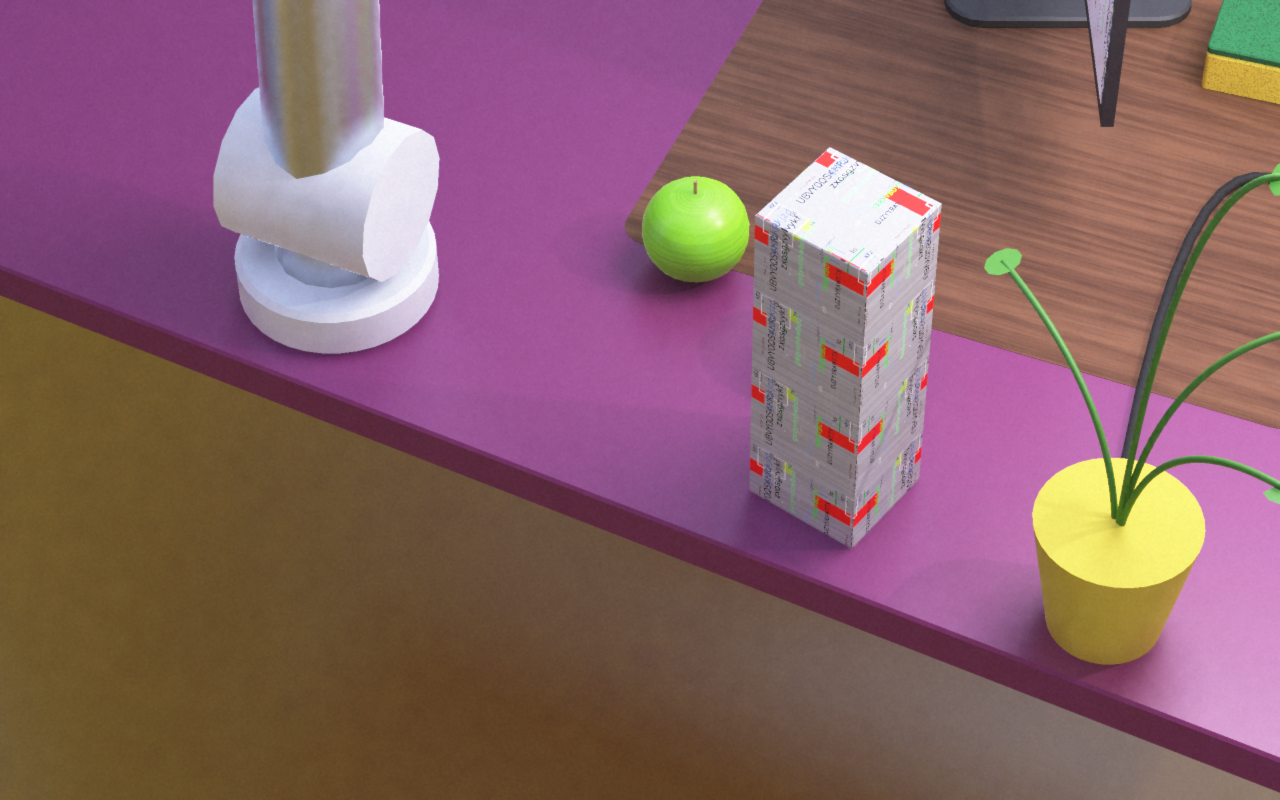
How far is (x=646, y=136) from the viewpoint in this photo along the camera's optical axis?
2022 mm

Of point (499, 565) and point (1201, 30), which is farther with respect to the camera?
point (499, 565)

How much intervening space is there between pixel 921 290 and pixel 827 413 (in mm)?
89

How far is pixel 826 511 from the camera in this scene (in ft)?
5.805

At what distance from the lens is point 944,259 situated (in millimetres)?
1939

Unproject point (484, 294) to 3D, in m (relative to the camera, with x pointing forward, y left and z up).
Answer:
(1.923, 0.098, 0.066)

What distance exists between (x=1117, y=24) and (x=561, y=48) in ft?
1.383

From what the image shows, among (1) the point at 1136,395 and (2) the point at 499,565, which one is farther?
(2) the point at 499,565

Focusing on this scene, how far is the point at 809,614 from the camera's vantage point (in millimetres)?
2570

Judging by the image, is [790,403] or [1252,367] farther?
[1252,367]

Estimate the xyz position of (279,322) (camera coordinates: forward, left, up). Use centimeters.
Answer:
(187.7, 22.2, 4.8)

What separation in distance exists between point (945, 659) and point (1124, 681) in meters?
0.106

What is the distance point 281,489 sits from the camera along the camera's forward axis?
2.673 metres

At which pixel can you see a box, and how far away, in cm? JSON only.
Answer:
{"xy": [841, 344], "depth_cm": 166.3}

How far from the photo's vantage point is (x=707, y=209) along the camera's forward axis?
1886 millimetres

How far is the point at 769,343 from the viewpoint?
1706mm

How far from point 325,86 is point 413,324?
0.191 m

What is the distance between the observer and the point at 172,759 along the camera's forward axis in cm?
247.6
